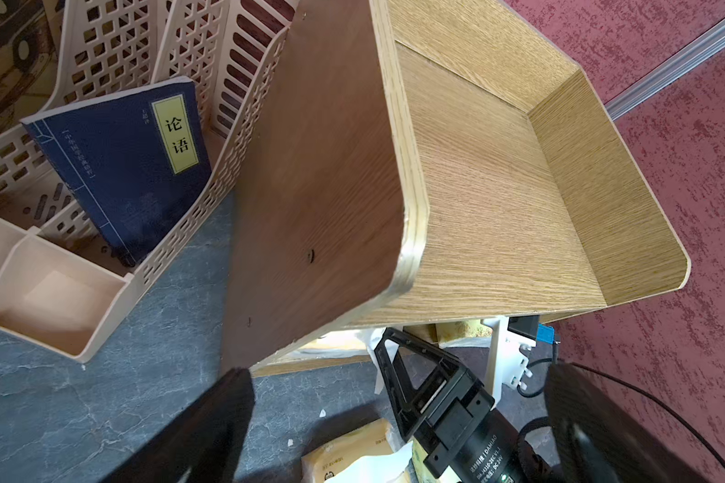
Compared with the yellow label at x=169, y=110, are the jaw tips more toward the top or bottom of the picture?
Bottom.

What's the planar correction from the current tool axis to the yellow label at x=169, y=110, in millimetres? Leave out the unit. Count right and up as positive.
[-243, 26]

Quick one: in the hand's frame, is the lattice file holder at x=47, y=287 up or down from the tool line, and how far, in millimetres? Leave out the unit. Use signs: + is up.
-126

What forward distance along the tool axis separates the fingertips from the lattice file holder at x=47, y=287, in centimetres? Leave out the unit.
18.6

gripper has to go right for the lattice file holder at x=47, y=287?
No.

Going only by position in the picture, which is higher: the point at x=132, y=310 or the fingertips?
The point at x=132, y=310.

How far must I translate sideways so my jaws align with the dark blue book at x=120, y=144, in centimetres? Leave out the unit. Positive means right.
-27.4

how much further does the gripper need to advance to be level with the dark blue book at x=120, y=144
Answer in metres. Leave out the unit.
0.234

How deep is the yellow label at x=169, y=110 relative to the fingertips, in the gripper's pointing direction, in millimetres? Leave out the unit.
272

